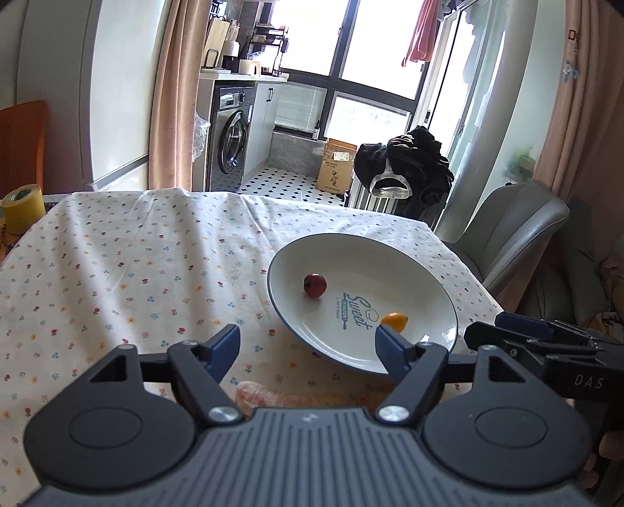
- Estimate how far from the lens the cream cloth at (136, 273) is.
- 28 cm.
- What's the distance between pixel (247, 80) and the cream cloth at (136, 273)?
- 184 cm.
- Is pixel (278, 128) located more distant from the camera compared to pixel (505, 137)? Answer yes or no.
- Yes.
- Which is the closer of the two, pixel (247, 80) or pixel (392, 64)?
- Pixel (247, 80).
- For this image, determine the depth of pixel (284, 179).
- 259 cm.
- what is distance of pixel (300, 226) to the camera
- 45 cm.
